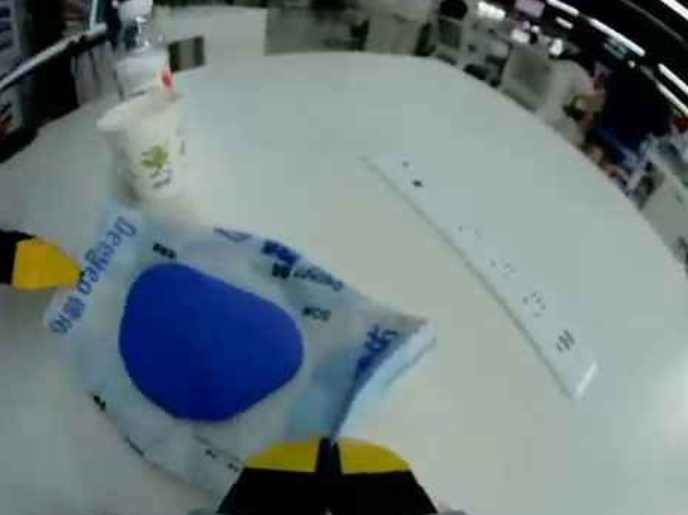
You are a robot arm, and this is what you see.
The range from the camera to the packet at x=202, y=346 is 5.6 inches.
Taking depth into account, the table at x=323, y=159 and the long white power strip at x=494, y=263 are 7.3 inches apart.
In the real scene, the packet at x=202, y=346 and the cup at x=152, y=146 are separated by 6.4 inches, point to point.
Taking depth into account, the point at x=354, y=67 and the point at x=544, y=466 are 26.9 inches apart.
The real-world distance between the point at x=586, y=272 and the point at x=168, y=211 is approximately 16.3 inches.
